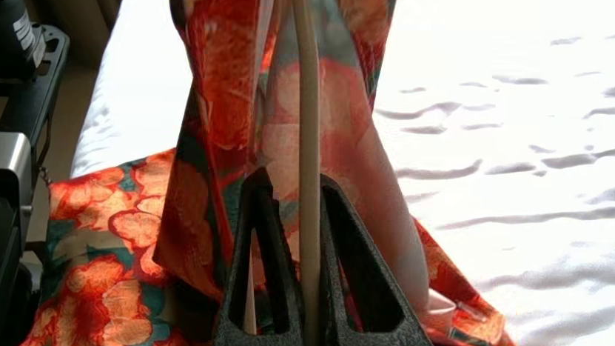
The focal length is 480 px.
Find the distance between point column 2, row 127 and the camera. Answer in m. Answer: 0.511
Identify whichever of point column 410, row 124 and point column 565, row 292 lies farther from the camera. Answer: point column 410, row 124
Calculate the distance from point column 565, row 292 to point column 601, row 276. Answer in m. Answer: 0.035
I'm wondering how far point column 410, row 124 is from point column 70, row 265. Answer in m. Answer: 0.366
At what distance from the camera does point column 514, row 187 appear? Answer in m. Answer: 0.467
